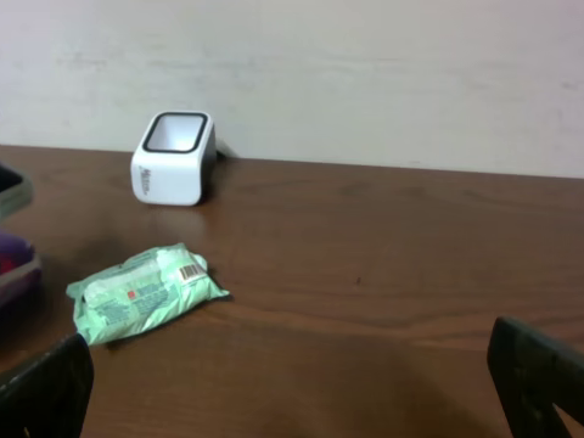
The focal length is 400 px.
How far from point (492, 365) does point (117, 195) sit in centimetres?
50.8

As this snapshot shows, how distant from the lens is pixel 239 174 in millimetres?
574

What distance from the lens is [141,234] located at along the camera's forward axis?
439mm

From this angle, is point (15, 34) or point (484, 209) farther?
point (15, 34)

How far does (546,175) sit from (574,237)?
16.5 centimetres

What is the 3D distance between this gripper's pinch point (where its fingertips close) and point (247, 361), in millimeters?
215

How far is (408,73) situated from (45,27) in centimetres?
52.4

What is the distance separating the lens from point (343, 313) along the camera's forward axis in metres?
0.340

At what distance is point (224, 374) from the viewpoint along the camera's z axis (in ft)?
0.934

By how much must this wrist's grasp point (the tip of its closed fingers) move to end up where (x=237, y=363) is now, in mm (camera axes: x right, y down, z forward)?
(-37, 73, 198)

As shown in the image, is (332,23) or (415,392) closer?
(415,392)

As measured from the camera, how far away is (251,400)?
267 millimetres

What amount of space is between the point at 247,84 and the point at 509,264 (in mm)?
403

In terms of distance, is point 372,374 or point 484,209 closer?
point 372,374

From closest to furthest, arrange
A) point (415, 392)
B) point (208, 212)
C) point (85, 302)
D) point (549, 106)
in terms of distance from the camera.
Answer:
point (415, 392), point (85, 302), point (208, 212), point (549, 106)

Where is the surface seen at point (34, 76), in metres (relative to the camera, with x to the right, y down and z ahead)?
(-0.404, -0.224, 0.600)

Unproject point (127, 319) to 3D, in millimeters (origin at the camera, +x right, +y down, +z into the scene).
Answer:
(-127, 77, 299)

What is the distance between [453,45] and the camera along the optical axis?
0.504 meters

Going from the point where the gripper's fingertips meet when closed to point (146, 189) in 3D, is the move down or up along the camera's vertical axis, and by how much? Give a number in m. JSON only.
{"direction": "up", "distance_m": 0.071}

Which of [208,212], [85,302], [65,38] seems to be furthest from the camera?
[65,38]

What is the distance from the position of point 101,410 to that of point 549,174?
24.36 inches

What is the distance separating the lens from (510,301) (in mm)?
356

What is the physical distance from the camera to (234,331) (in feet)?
1.050

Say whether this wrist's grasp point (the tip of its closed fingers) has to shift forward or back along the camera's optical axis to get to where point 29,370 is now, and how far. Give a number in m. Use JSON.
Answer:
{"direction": "back", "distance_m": 0.022}

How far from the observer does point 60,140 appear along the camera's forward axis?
0.654 metres

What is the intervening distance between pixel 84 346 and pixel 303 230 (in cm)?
36.2

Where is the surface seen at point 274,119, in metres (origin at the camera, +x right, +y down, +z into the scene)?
(-0.027, -0.147, 0.585)
